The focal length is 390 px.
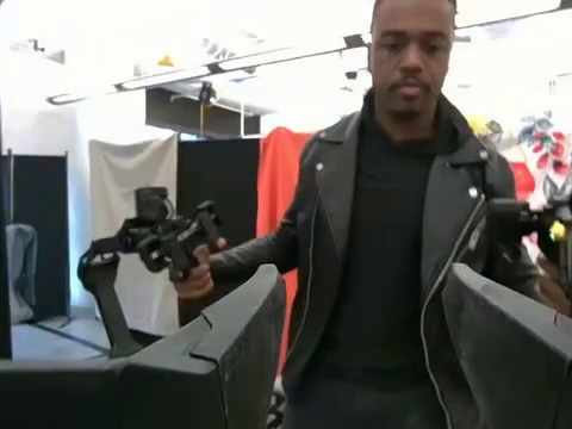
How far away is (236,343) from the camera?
6.6cm

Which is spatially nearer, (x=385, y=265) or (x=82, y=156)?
(x=385, y=265)

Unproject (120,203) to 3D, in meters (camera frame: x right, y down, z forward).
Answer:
(-1.296, -0.089, 3.210)

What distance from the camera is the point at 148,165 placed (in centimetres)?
302.4

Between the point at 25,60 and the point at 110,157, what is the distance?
5.058 ft

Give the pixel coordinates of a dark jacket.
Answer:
(330, 215)

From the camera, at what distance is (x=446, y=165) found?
584 mm

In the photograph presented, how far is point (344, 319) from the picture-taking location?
0.648m

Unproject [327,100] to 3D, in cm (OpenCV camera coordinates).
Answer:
(39.0, -105.7, 357.0)

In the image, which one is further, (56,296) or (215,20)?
(56,296)

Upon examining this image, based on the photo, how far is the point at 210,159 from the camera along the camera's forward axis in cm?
282.0

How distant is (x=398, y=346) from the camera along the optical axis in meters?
0.616

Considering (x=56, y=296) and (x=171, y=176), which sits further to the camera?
(x=56, y=296)

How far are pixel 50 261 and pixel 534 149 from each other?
389.6 cm

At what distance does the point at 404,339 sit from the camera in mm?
613

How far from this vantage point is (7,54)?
3719 mm

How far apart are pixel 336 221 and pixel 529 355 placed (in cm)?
56.4

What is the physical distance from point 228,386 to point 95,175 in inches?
140.90
